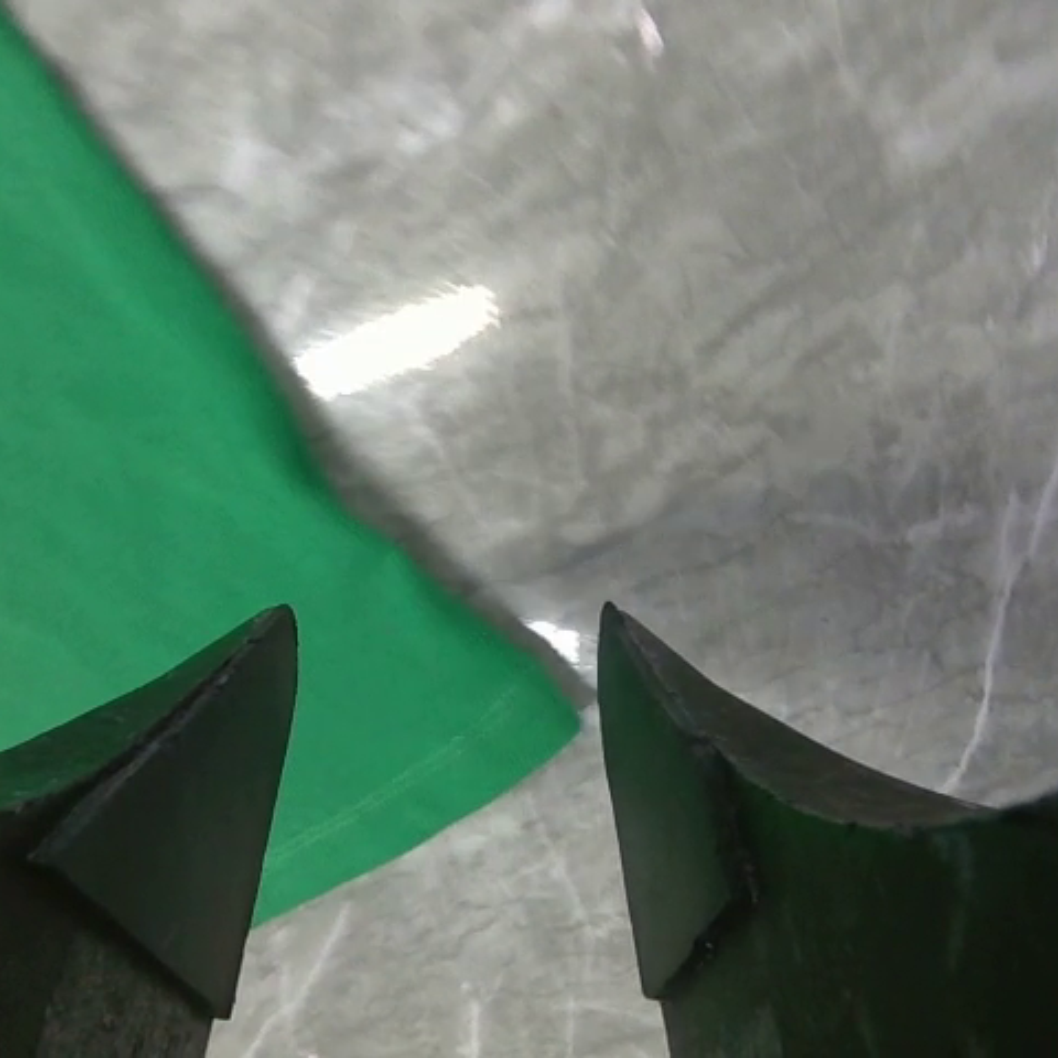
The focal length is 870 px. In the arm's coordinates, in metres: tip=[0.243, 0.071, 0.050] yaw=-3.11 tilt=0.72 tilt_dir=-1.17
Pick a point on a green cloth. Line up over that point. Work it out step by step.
Green cloth: pixel (31, 474)
Spot straight below the gripper: (513, 569)
Error right in the image: about -0.128 m
Error up in the image: about 0.015 m
Image right, in the arm's axes = (cos(yaw), sin(yaw)) = (cos(-3.11), sin(-3.11)) = (-1.000, -0.032)
Image up, in the arm's axes = (-sin(yaw), cos(yaw)) = (0.032, -1.000)
Move = error right * image right + error up * image up = -0.128 * (-1.000, -0.032) + 0.015 * (0.032, -1.000) = (0.128, -0.011) m
Goal = tip + move = (0.243, 0.071) + (0.128, -0.011) = (0.371, 0.060) m
Distance to move = sqrt(0.128^2 + (-0.011)^2) = 0.128 m
Lined up before the move (within 0.02 m)? 0.128 >= 0.02, so no
